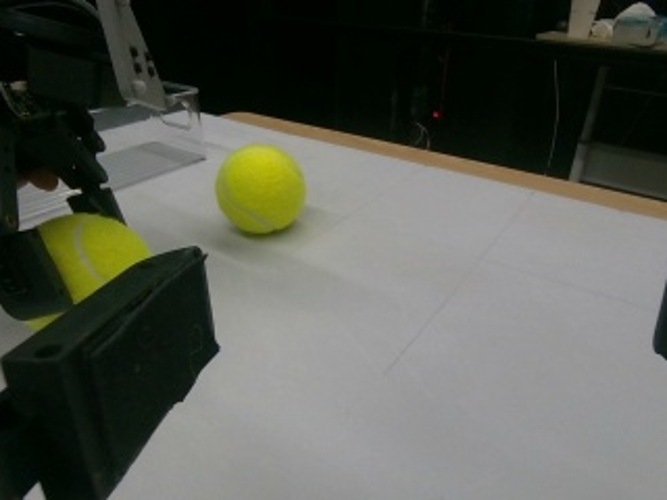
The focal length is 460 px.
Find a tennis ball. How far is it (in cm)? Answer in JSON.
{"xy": [259, 182], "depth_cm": 31.5}
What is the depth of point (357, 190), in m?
0.43
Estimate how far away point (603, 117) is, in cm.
152.6
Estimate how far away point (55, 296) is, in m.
0.20
